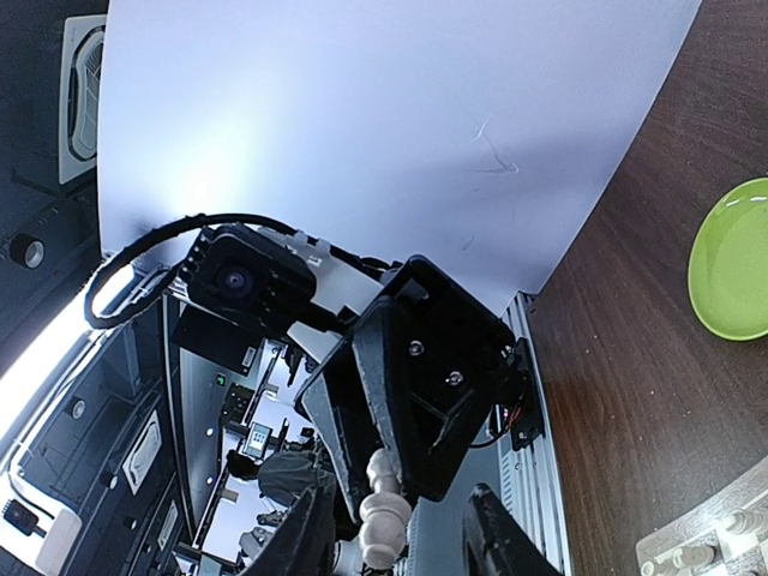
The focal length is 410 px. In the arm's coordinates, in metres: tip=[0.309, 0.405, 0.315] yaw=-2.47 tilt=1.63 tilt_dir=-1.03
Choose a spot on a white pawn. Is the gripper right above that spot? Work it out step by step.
White pawn: pixel (689, 557)
Spot straight below the gripper: right of the picture
Offset right in the picture ≈ -0.072 m
Offset up in the picture ≈ 0.066 m
Picture right, in the arm's axes = (cos(yaw), sin(yaw)) = (cos(-2.47), sin(-2.47)) = (-0.783, -0.622)
Picture up, in the arm's axes = (-sin(yaw), cos(yaw)) = (0.622, -0.783)
Move = offset right × picture right + offset up × picture up = -0.072 × (-0.783, -0.622) + 0.066 × (0.622, -0.783) = (0.097, -0.007) m
Goal = tip + move = (0.309, 0.405) + (0.097, -0.007) = (0.406, 0.398) m
Distance to move = √(0.097² + (-0.007)²) = 0.097 m
Lined up (within 0.02 m)? 0.097 ≥ 0.02, so no
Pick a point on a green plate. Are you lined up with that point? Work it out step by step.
Green plate: pixel (729, 255)
Spot straight below the gripper: right of the picture
Offset right in the picture ≈ 0.150 m, ignoring height (the point only appears left of the landing spot because of the viewpoint)
Offset up in the picture ≈ 0.216 m
Picture right, in the arm's axes = (cos(yaw), sin(yaw)) = (cos(-2.47), sin(-2.47)) = (-0.783, -0.622)
Picture up, in the arm's axes = (-sin(yaw), cos(yaw)) = (0.622, -0.783)
Move = offset right × picture right + offset up × picture up = 0.150 × (-0.783, -0.622) + 0.216 × (0.622, -0.783) = (0.017, -0.262) m
Goal = tip + move = (0.309, 0.405) + (0.017, -0.262) = (0.326, 0.143) m
Distance to move = √(0.017² + (-0.262)²) = 0.263 m
Lined up (within 0.02 m)? 0.263 ≥ 0.02, so no
